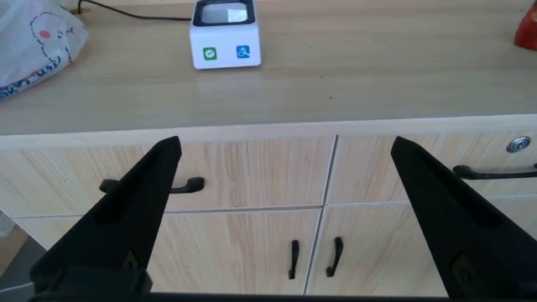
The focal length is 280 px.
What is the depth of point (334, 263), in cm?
47.9
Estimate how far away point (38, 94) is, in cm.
34.7
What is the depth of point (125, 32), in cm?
50.3
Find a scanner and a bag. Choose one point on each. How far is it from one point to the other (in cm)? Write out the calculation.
Scanner: pixel (224, 33), depth: about 35.6 cm
Bag: pixel (34, 42), depth: about 35.9 cm
Difference across the image: about 25.1 cm
Depth difference = 35.9 - 35.6 = 0.3 cm
Total distance = sqrt(difference across the image^2 + depth difference^2) = sqrt(25.1^2 + 0.3^2) = 25.1 cm
